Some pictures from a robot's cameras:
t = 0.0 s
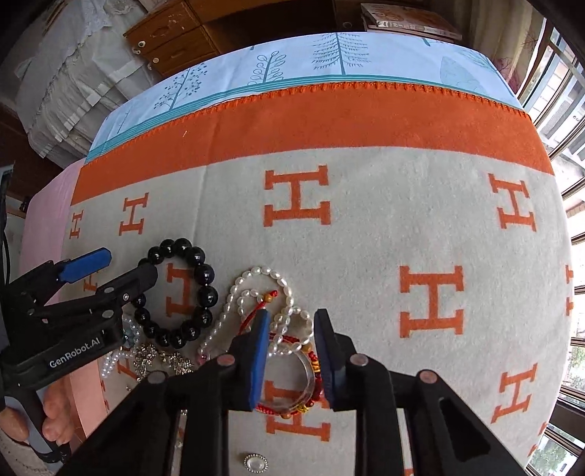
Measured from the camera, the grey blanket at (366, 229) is 14.1 centimetres away.
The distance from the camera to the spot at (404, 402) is 5.7 centimetres.
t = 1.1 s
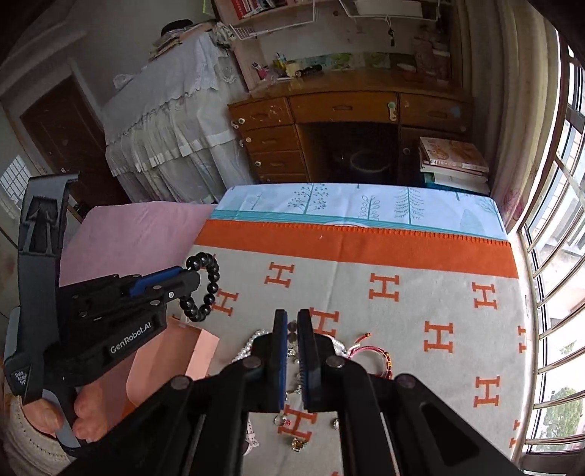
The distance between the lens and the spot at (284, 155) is 122.9 centimetres.
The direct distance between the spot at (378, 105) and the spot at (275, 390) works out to 104.1 centimetres.
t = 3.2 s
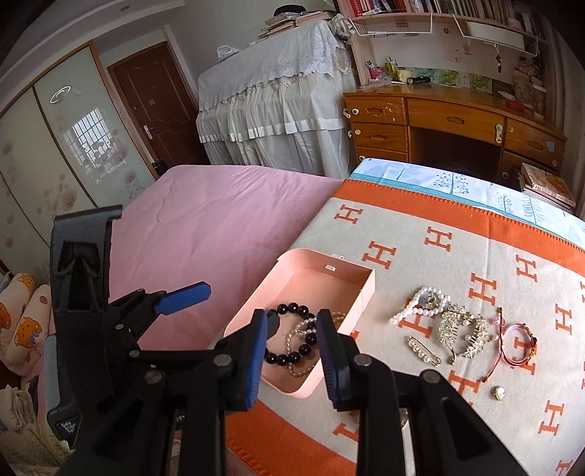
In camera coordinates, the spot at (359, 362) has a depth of 7.3 centimetres.
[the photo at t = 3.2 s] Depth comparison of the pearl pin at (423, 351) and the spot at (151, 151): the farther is the spot at (151, 151).
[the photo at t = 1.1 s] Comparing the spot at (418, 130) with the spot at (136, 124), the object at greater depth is the spot at (136, 124).
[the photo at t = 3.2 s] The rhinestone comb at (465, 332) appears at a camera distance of 20.9 centimetres.
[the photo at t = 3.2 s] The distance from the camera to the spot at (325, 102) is 114.2 centimetres.
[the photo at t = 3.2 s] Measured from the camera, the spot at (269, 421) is 20.8 centimetres away.
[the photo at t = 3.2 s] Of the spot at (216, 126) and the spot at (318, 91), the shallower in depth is the spot at (318, 91).
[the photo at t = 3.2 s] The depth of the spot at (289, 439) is 18.6 centimetres.
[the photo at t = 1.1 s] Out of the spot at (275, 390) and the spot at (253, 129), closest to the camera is the spot at (275, 390).
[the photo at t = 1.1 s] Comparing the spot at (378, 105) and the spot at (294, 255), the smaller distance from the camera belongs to the spot at (294, 255).
